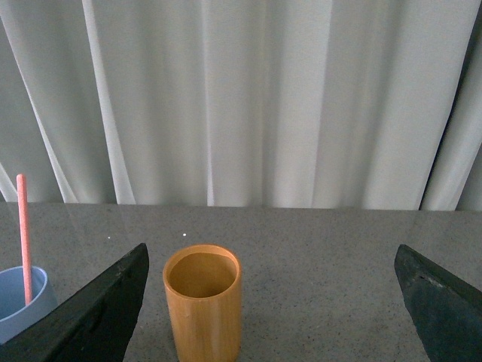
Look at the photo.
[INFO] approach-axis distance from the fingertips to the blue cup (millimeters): 114
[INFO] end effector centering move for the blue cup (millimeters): 232 to the left, then 193 down
